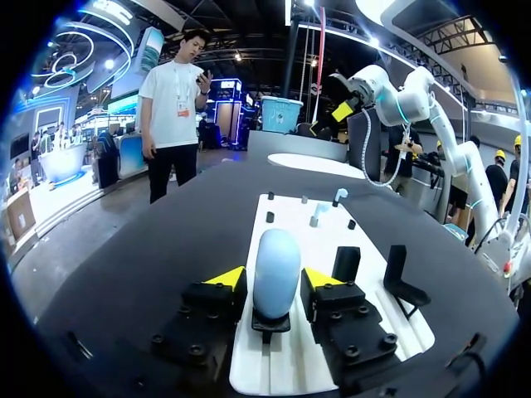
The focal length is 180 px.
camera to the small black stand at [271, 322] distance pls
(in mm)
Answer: Roughly 76 mm
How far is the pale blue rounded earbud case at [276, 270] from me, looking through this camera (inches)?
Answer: Roughly 3.0 in
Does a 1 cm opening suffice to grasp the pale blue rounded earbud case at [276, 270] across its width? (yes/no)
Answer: No
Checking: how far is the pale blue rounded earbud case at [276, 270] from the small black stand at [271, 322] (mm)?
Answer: Roughly 31 mm
